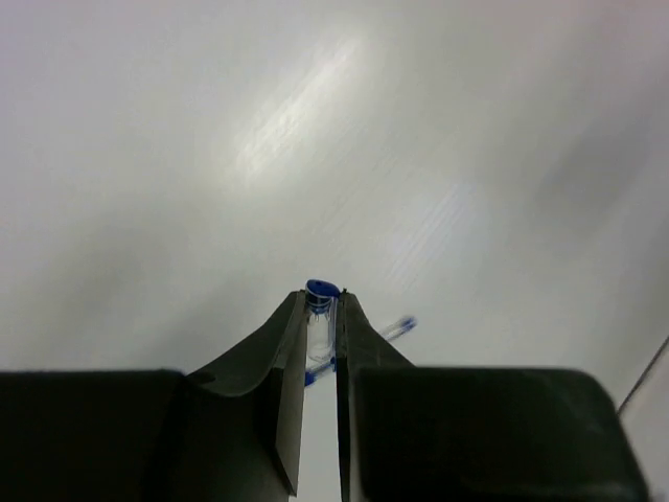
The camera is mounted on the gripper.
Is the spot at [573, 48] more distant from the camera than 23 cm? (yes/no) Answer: yes
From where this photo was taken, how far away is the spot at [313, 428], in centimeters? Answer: around 29.3 cm
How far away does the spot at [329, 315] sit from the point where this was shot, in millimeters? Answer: around 145 mm
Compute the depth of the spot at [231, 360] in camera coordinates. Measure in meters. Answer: around 0.085 m
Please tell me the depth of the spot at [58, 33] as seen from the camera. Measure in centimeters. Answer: around 21.8 cm
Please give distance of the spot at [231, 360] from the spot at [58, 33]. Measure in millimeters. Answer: around 231 mm
